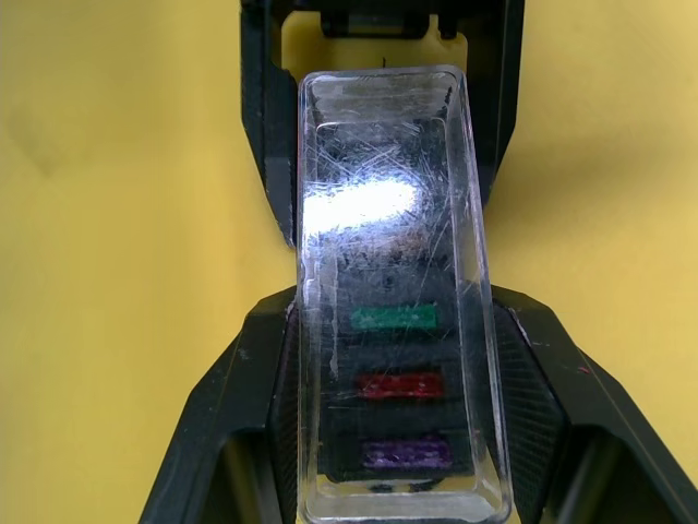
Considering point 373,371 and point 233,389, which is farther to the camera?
point 373,371

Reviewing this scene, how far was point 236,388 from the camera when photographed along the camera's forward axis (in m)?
0.06

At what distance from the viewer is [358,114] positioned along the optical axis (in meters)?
0.10

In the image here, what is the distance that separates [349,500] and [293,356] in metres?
0.03

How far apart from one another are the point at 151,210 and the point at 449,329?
10.7 cm

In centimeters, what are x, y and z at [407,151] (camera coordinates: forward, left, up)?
(10.1, -1.4, 2.5)

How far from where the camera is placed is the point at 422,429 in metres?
0.09

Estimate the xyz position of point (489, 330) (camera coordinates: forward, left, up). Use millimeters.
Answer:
(83, -27, -14)

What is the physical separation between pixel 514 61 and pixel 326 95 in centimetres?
5.8

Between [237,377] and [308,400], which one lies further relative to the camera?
[308,400]

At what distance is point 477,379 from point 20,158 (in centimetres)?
16.7

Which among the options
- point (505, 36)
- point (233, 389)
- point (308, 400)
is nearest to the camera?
point (233, 389)

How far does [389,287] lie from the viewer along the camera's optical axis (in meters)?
0.09

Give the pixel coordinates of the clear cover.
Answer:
[387,218]

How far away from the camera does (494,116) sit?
0.403 feet

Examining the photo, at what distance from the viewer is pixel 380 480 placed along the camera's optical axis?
8.3 cm

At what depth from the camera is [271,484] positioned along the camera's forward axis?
63 mm

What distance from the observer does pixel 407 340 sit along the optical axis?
0.294 ft
